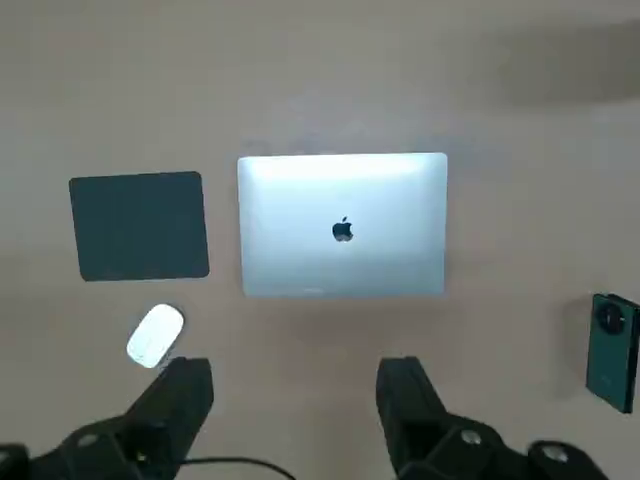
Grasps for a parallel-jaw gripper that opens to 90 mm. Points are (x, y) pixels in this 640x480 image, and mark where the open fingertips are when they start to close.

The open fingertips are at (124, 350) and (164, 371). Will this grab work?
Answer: No

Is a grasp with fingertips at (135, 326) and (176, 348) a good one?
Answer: Yes

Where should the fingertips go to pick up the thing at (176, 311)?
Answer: [[137, 318], [179, 346]]

